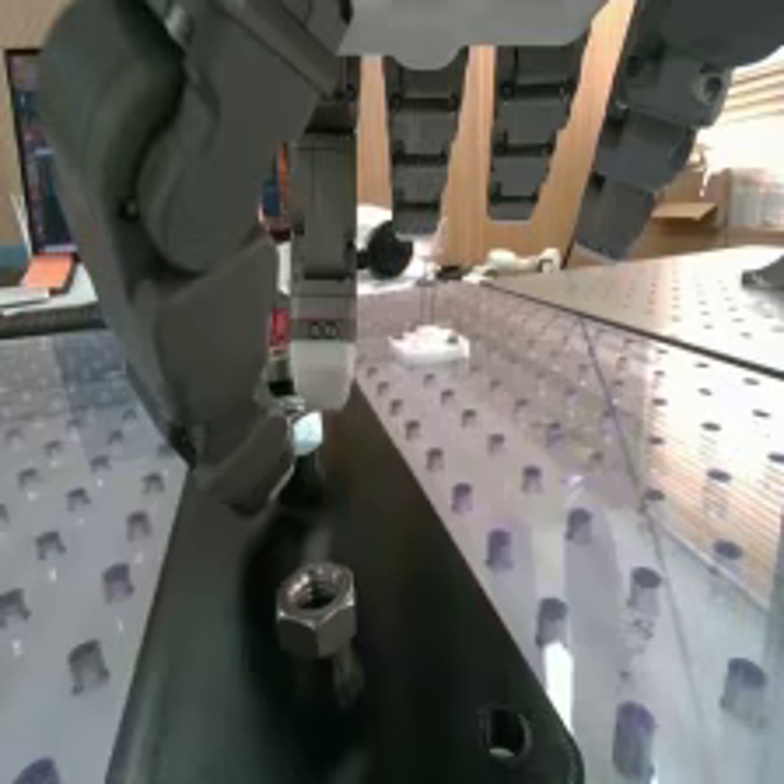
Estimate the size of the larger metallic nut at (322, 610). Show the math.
Physical size ≈ 1.2 cm
Endpoints: (278, 610), (355, 610)
Size in pixels = 355 - 278 = 77 px
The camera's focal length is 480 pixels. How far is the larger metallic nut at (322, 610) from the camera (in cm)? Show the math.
Distance from the camera = focal length * physical size / size in pixels = 480 * 1.2 / 77 = 7.5 cm
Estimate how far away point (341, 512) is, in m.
0.130
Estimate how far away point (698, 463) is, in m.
0.154
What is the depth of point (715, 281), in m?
0.427
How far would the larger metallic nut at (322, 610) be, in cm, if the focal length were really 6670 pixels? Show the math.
Distance from the camera = focal length * physical size / size in pixels = 6670 * 1.2 / 77 = 103.9 cm
